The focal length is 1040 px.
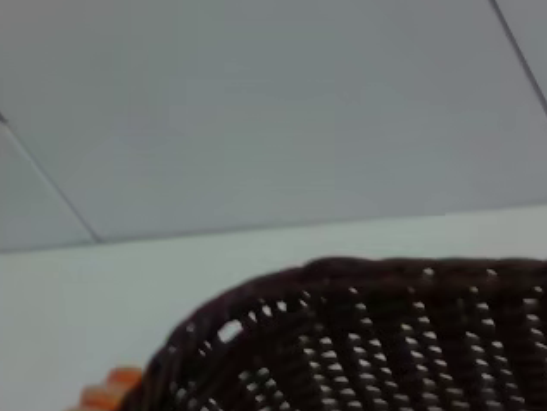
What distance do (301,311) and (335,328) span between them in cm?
1.4

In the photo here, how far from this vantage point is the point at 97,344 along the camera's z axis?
643mm

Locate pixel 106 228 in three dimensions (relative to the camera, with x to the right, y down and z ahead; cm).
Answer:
(-12.0, 1.7, 74.3)

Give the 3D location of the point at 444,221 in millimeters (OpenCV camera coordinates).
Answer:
(89, 9, 550)

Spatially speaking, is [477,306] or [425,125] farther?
[425,125]

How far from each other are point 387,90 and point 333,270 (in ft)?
0.51

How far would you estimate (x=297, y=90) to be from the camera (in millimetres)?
540

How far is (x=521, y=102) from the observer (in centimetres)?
47.6

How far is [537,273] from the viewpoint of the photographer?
33.3 cm

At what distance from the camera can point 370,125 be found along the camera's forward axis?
21.02 inches

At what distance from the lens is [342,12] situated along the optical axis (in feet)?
1.60

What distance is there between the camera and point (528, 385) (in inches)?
13.90

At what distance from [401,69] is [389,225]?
10.8cm

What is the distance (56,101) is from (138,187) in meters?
0.08

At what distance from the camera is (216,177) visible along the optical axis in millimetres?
631

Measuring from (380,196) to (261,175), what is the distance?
3.02 inches

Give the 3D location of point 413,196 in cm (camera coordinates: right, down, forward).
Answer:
(7.4, -0.5, 55.7)

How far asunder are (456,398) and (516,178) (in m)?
0.17

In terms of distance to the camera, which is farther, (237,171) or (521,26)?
(237,171)

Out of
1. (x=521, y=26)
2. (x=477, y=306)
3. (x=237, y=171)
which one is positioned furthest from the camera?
(x=237, y=171)

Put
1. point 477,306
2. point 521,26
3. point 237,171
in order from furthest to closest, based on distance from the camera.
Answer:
point 237,171 → point 521,26 → point 477,306

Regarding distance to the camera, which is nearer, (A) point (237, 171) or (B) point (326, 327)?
(B) point (326, 327)

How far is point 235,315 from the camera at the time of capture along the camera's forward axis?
15.71 inches
